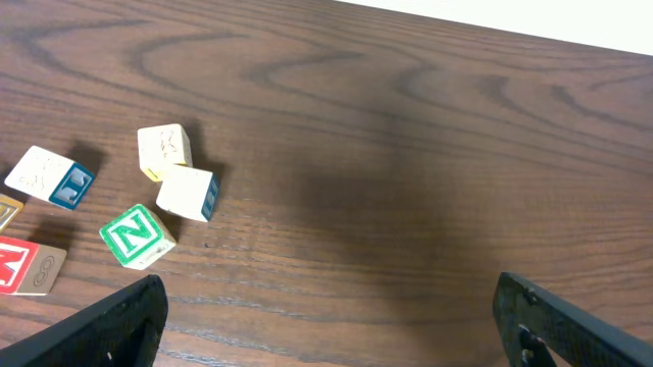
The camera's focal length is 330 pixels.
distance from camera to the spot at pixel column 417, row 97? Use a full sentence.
The camera's distance to the spot at pixel column 417, row 97 comes out to 12.3 inches.
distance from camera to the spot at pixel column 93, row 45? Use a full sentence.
The camera's distance to the spot at pixel column 93, row 45 comes out to 11.3 inches.
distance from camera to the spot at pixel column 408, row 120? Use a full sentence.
The camera's distance to the spot at pixel column 408, row 120 comes out to 11.9 inches.
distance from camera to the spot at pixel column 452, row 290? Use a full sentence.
The camera's distance to the spot at pixel column 452, row 290 comes out to 10.0 inches.
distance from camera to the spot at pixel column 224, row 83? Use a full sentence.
The camera's distance to the spot at pixel column 224, row 83 comes out to 11.4 inches.
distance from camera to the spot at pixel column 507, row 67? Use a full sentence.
The camera's distance to the spot at pixel column 507, row 67 comes out to 13.4 inches.
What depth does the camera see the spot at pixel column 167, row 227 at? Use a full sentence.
The camera sees the spot at pixel column 167, row 227 at a depth of 9.6 inches.
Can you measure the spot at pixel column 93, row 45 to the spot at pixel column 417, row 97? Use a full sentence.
In the real scene, the spot at pixel column 93, row 45 and the spot at pixel column 417, row 97 are separated by 11.6 inches, point to point.
